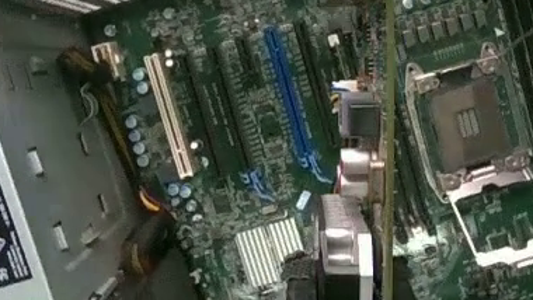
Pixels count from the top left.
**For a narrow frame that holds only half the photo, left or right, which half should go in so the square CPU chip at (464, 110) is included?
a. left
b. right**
b.

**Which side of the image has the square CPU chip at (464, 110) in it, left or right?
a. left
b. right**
b.

